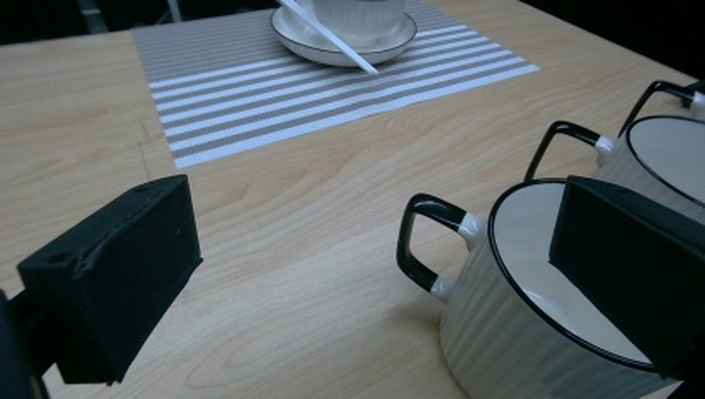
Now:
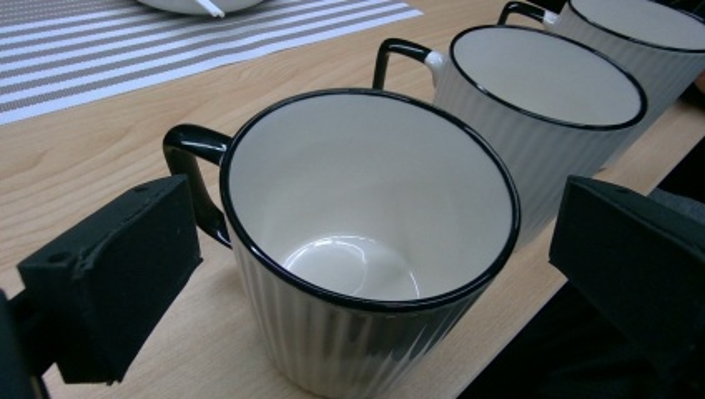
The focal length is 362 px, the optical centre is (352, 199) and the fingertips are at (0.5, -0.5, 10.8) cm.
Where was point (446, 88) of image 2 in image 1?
[614, 169]
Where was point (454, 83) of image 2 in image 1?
[626, 167]
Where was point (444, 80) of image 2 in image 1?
[613, 162]
